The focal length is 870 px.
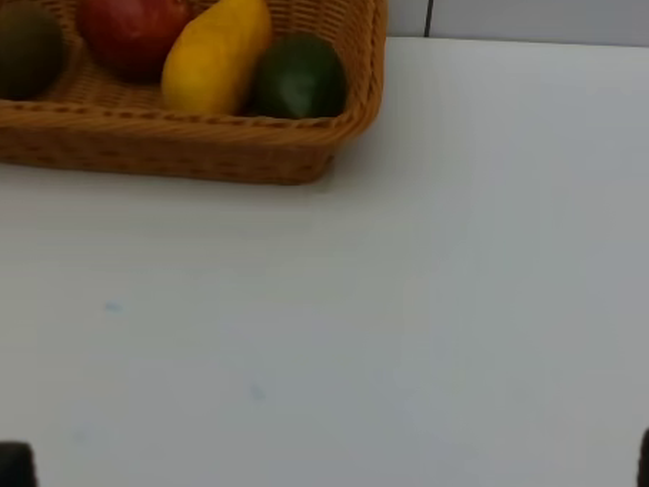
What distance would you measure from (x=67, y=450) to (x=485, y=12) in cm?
45.3

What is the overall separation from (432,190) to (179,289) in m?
0.177

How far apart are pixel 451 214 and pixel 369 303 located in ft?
0.302

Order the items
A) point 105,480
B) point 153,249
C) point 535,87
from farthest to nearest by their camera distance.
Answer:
point 535,87
point 153,249
point 105,480

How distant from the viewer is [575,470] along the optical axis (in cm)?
42.5

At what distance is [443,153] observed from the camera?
1.933 ft

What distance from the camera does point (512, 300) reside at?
499 mm

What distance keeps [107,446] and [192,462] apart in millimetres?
42

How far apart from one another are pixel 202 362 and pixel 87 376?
0.059 m

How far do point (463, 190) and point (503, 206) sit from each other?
2.8cm

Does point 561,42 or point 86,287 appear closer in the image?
point 86,287

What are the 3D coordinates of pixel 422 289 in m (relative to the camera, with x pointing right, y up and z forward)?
(0.057, -0.026, 0.503)

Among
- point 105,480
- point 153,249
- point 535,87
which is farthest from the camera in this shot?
point 535,87

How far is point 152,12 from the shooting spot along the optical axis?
580 mm

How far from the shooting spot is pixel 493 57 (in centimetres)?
67.0

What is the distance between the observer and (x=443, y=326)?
48.4 cm

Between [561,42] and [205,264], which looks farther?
[561,42]

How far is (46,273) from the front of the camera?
1.642 ft

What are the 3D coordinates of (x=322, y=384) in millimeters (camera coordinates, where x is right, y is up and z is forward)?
(-1, -74, 454)

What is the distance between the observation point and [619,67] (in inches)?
26.23

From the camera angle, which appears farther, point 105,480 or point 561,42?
point 561,42

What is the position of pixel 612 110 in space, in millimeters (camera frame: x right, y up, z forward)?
(205, 95, 627)

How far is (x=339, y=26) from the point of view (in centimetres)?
63.7
